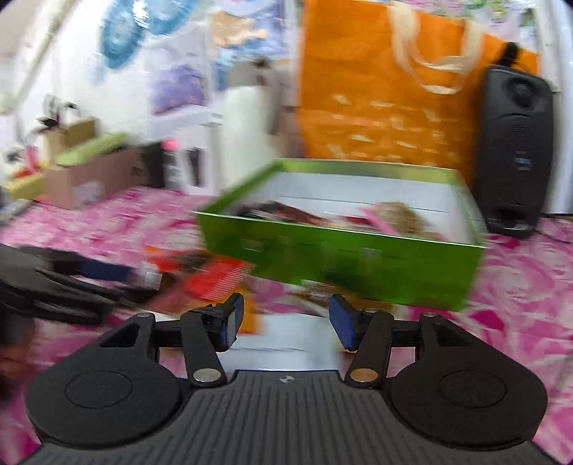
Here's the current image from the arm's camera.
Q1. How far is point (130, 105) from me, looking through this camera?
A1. 62.6 cm or so.

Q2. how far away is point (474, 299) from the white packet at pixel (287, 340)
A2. Around 17.7 cm, point to point.

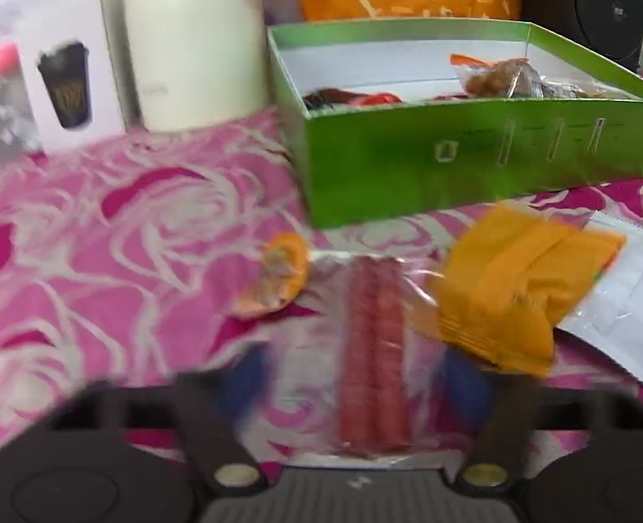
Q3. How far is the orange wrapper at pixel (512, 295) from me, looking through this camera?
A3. 14.2 cm or so.

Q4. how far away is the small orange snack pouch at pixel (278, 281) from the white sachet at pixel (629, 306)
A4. Around 14.7 cm, point to point.

